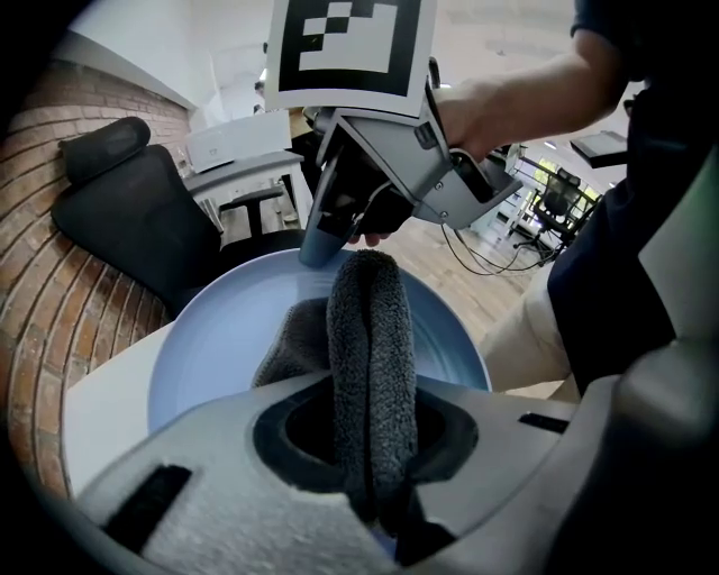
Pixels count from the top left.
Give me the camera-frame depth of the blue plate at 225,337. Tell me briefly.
Maybe 13.3 cm.
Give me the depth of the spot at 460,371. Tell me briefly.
Maybe 11.2 cm.
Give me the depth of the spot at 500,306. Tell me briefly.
Maybe 118.9 cm.
